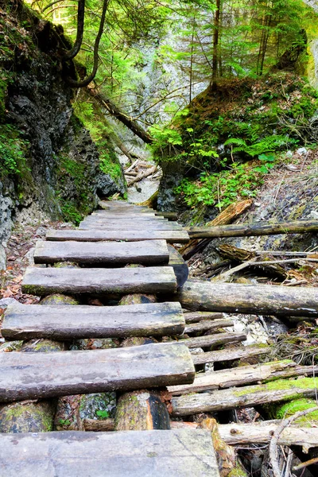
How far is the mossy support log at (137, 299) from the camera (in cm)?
228.7
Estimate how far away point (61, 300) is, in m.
2.213
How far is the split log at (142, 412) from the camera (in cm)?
137.0
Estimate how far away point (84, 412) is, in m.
1.522
